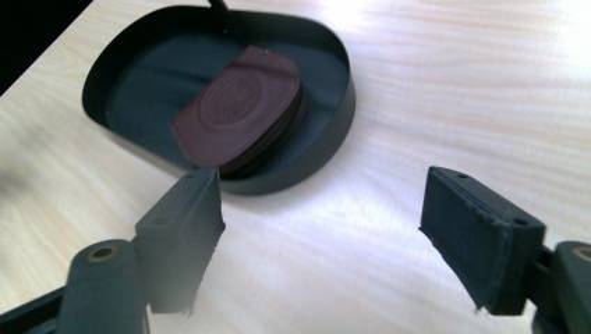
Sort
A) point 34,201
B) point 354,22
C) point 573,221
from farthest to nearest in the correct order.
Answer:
point 34,201 > point 354,22 > point 573,221

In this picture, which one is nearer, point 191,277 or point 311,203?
point 191,277

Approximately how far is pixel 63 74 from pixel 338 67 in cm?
38.5

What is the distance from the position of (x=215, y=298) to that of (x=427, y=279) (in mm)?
131

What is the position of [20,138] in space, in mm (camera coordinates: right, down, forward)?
(-337, -35, 369)

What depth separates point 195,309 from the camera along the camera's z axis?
0.653 ft

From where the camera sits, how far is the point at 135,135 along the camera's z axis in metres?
0.298

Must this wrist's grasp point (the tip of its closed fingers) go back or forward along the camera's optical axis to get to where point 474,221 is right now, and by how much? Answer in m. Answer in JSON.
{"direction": "back", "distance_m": 0.036}

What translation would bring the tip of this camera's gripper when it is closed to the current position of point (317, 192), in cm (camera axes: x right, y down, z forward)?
(0.6, 1.1, 9.6)

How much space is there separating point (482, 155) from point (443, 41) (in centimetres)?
9.9

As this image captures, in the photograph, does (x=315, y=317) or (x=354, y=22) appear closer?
(x=315, y=317)

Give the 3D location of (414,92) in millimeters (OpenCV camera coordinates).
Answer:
(86, -53, 217)

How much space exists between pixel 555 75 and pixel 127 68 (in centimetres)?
39.8

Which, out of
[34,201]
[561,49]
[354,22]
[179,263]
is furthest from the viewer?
[34,201]

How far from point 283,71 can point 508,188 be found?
0.164 meters

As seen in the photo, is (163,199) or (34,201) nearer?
(163,199)

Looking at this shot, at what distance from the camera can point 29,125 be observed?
37.5 cm

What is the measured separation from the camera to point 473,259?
78 mm

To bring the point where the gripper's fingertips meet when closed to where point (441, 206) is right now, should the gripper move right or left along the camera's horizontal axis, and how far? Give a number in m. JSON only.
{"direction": "right", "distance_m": 0.035}

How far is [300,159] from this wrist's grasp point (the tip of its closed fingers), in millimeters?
82

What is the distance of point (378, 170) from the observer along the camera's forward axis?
0.201m

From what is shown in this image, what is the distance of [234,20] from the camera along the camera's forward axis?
0.948 feet

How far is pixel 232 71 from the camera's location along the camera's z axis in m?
0.245

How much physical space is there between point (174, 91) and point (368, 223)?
0.233 m

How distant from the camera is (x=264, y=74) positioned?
232mm

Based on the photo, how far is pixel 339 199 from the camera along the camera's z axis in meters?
0.201

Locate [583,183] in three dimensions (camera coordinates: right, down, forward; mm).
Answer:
(153, 9, 160)
